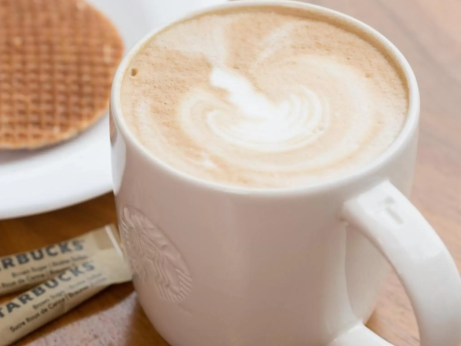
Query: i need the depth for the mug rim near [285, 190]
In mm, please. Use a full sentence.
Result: From the lens, the mug rim near [285, 190] is about 281 mm away.
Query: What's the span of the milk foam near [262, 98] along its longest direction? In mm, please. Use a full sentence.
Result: The object referred to as the milk foam near [262, 98] is roughly 79 mm long.
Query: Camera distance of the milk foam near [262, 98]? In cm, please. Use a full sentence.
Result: The milk foam near [262, 98] appears at a camera distance of 31.4 cm.
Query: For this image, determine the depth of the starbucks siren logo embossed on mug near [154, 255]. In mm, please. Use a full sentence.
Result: Measured from the camera, the starbucks siren logo embossed on mug near [154, 255] is 314 mm away.
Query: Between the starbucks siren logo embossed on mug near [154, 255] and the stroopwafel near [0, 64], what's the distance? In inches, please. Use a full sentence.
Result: distance from the starbucks siren logo embossed on mug near [154, 255] to the stroopwafel near [0, 64] is roughly 6.2 in
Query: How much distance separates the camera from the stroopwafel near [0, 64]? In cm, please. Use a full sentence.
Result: From where the picture was taken, the stroopwafel near [0, 64] is about 44.6 cm away.
